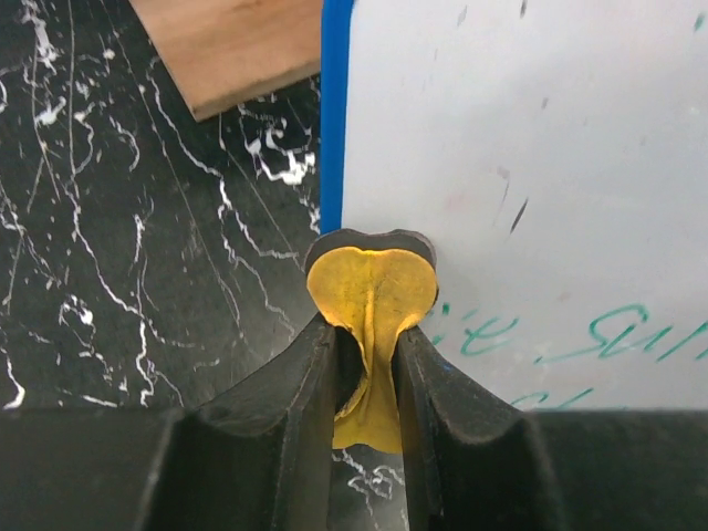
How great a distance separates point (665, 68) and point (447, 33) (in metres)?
0.049

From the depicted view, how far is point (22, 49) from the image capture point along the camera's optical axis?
310 mm

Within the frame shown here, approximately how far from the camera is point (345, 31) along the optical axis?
104 millimetres

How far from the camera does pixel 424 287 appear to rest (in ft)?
0.412

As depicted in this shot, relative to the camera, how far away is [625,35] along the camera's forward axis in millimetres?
98

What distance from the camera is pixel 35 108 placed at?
0.966ft

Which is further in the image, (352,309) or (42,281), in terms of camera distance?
(42,281)

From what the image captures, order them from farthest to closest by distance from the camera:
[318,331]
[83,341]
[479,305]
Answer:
[83,341], [479,305], [318,331]

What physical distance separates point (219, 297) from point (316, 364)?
0.546 ft

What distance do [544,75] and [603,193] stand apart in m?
0.038

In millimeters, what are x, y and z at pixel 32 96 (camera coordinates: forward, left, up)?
(297, 196, 103)

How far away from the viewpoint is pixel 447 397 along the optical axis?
84 millimetres

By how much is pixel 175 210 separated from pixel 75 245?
0.181ft

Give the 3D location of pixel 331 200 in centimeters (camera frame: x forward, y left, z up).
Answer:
(13.2, 0.6, 1.8)

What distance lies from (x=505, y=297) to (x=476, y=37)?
0.082 metres

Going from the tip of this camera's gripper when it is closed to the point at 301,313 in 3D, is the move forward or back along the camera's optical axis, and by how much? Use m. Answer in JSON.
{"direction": "forward", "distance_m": 0.105}

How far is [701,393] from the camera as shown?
0.190 m

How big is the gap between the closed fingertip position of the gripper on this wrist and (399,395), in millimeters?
31

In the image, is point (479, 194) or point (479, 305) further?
point (479, 305)

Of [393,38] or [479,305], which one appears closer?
[393,38]

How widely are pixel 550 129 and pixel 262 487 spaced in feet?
0.334

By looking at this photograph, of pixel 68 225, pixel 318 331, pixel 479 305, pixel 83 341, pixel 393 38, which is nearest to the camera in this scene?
pixel 393 38

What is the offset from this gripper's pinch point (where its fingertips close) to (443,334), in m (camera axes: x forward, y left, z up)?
(0.018, -0.028, -0.005)

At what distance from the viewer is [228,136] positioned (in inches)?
11.50

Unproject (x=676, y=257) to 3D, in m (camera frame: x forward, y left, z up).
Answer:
(0.138, -0.097, 0.002)

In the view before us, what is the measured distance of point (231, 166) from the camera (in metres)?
0.285

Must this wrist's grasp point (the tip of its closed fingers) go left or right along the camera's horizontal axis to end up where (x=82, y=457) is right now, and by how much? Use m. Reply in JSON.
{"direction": "left", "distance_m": 0.022}
